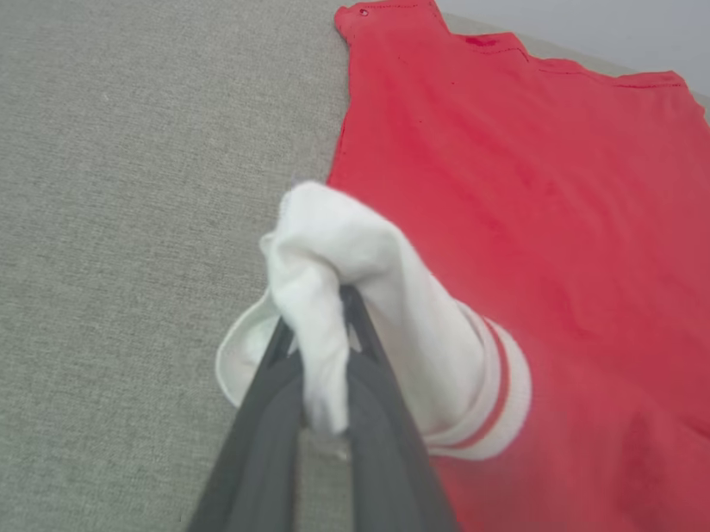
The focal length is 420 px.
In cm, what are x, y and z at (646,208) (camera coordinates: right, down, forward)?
(19.1, -3.8, 27.7)

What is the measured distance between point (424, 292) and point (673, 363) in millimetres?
200

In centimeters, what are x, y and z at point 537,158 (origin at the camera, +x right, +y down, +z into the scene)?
(11.8, -7.0, 27.8)

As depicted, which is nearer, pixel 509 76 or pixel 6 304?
pixel 6 304

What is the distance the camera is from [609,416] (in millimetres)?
191

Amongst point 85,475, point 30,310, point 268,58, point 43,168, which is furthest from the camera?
point 268,58

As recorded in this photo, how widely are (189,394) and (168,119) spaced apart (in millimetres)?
158

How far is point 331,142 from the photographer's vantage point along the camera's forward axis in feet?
0.826

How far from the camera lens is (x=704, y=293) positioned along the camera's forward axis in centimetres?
24.5

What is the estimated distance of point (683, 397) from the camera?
0.210 m

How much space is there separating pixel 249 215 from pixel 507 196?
0.491ft

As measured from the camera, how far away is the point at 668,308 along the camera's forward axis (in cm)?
23.4

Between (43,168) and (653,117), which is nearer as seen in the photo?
(43,168)

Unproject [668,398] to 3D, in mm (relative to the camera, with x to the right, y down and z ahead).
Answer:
(154, 65, 208)

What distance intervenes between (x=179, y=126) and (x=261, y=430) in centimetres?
21.8

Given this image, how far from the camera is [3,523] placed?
0.441 ft

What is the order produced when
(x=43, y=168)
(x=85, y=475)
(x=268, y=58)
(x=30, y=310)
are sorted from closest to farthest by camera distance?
(x=85, y=475) < (x=30, y=310) < (x=43, y=168) < (x=268, y=58)

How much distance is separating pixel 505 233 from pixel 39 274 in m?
0.228

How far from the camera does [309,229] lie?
7.9cm

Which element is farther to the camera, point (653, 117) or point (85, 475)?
point (653, 117)

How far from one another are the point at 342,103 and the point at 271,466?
0.834 ft

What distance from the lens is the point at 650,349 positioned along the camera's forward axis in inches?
8.65

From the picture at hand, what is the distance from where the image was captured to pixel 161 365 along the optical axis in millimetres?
168
